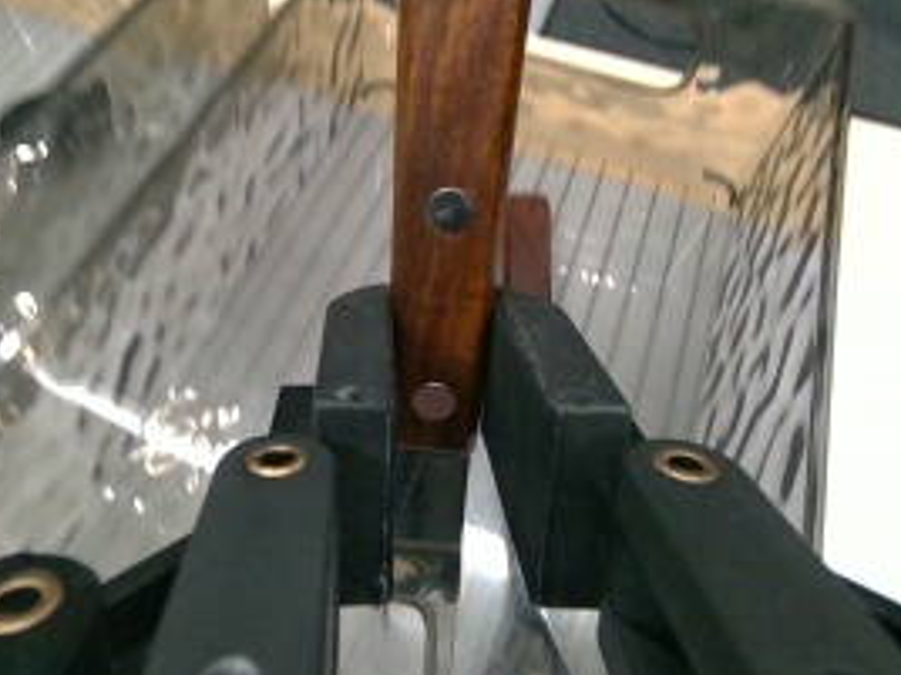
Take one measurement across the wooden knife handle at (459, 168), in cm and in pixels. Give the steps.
Real size ≈ 1.2 cm
Endpoints: (397, 166), (505, 170)
Size in the image = sqrt((505 - 397)^2 + (170 - 166)^2) = 108 px
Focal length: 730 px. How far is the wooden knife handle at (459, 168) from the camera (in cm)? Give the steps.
Distance from the camera = focal length * real size / size in the image = 730 * 1.2 / 108 = 8.1 cm
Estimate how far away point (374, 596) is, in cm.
7.8
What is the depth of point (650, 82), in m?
0.26
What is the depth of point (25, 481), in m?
0.16
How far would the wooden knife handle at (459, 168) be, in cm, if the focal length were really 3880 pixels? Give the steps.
Distance from the camera = focal length * real size / size in the image = 3880 * 1.2 / 108 = 43.1 cm
